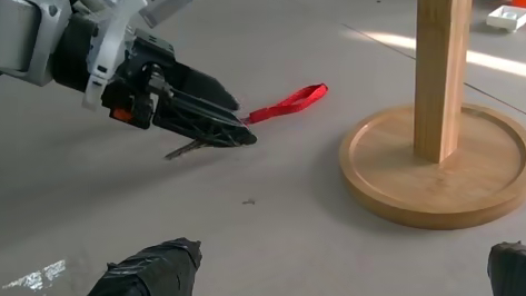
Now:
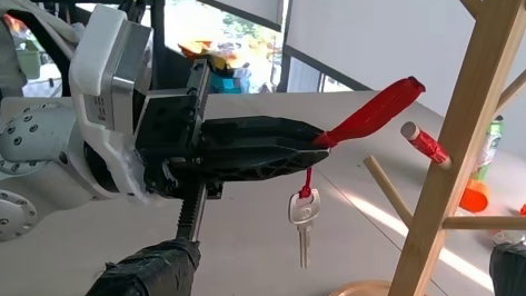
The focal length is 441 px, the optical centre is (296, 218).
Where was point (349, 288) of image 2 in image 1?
[374, 119]
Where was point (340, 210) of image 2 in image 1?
[360, 49]
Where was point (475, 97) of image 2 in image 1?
out of view
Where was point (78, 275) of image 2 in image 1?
[71, 178]
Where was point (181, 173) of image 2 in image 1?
moved
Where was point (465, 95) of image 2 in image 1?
out of view
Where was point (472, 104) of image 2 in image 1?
out of view
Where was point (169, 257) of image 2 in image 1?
on the gripper
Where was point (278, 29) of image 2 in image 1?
out of view
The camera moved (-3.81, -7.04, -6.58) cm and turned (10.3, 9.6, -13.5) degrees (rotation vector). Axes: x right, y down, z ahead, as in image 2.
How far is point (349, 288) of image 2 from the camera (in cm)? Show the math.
In image 1: (374, 119)
Lens distortion: small
Corrected for the turn = (374, 119) rotated by (-10.3, -9.6, 13.5) degrees = (310, 212)
Parallax in y = 212 − 288 = -76 px
Pixels from centre = 212 − 218 = -6 px
Depth = (focal length × move down − pixels from centre × move ahead) ÷ parallax = (441 × (-7.04) − (-6) × (-6.58)) ÷ (-76) = (-3104.64 − 39.48) ÷ (-76) = -3144.12 ÷ (-76) = 41.4 cm
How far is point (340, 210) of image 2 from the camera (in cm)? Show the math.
In image 1: (360, 49)
Lens distortion: small
Corrected for the turn = (360, 49) rotated by (-10.3, -9.6, 13.5) degrees = (311, 146)
Parallax in y = 146 − 210 = -64 px
Pixels from centre = 146 − 218 = -72 px
Depth = (focal length × move down − pixels from centre × move ahead) ÷ parallax = (441 × (-7.04) − (-72) × (-6.58)) ÷ (-64) = (-3104.64 − 473.76) ÷ (-64) = -3578.4 ÷ (-64) = 55.9 cm
